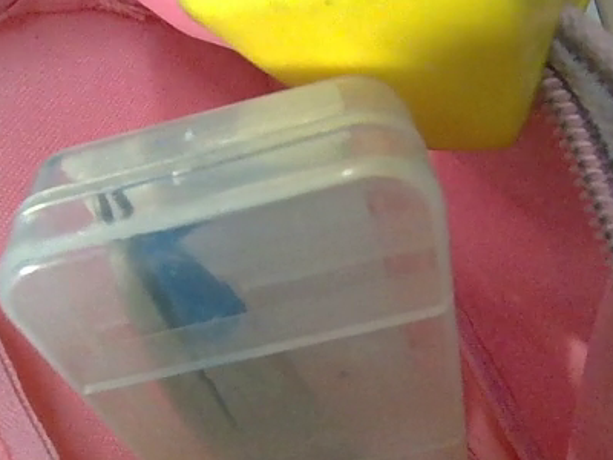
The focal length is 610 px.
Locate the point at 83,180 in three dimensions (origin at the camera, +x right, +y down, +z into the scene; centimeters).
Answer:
(-2.2, -0.5, 6.1)

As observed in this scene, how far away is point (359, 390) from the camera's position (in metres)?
0.070

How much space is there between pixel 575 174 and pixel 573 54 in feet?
0.040

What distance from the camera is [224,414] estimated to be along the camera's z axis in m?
0.072

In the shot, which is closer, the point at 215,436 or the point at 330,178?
the point at 330,178

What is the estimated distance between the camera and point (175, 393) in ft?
0.226

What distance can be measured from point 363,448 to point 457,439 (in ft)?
0.040

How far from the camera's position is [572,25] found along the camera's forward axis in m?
0.062

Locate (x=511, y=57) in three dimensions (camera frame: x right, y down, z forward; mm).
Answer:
(18, -15, 55)

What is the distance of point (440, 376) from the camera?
6.9 cm

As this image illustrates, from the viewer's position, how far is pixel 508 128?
0.221 ft

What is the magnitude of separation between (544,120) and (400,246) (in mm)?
25

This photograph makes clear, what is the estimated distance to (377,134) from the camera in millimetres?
55

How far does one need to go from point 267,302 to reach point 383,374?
0.018m

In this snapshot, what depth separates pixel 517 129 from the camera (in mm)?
69

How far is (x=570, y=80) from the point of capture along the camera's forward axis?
0.206ft

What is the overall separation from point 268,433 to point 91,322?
0.027 meters

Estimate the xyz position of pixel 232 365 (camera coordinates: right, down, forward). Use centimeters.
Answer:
(-0.8, 1.5, 6.6)

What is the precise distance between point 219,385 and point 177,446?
0.013m
